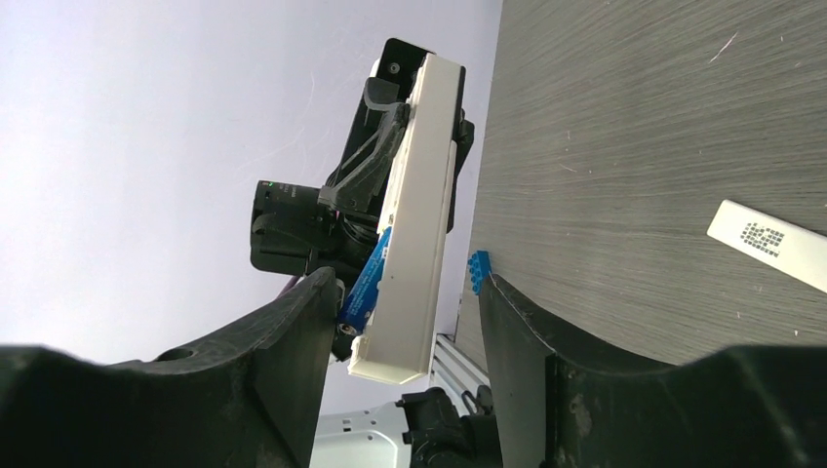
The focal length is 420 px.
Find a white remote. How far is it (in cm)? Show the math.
Position in the image: (770, 239)
Opposite edges: (765, 264), (785, 222)
Size in the image = sqrt((785 - 765)^2 + (264 - 222)^2) = 47 px
True size ≈ 2.9 cm
Depth = focal length * true size / size in the image = 420 * 2.9 / 47 = 25.9 cm
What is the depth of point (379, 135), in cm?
21.5
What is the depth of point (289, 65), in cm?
70.4
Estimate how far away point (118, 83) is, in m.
0.64
